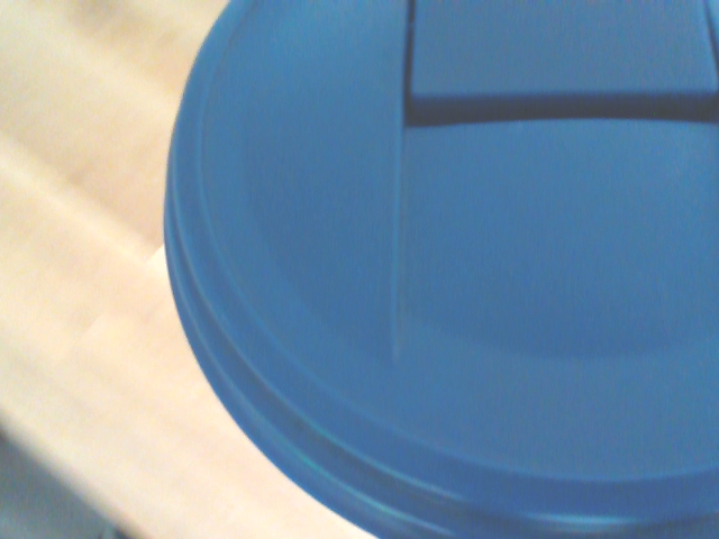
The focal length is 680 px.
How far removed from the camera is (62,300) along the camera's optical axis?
46.1cm

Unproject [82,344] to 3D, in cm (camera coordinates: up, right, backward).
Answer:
(-5.3, -18.4, -45.4)

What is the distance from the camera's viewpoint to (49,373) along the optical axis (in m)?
0.451

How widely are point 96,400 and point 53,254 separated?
0.342 ft

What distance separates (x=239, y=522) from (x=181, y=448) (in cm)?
6.0

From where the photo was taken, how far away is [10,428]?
444mm

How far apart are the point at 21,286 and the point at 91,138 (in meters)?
0.113

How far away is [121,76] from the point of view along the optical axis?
49.5 cm

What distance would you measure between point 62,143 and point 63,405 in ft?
0.599

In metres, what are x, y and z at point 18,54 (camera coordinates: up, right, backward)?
(0.152, -0.249, -0.500)

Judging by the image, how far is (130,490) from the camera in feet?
1.432

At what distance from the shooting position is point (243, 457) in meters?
0.440

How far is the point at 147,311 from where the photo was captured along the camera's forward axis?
459 millimetres

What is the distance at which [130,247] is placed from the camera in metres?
0.468

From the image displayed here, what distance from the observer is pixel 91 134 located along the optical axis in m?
0.486

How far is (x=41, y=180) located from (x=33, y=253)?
0.172 feet

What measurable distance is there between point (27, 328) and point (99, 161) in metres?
0.124

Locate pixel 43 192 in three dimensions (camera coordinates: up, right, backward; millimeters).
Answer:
(49, -220, -477)
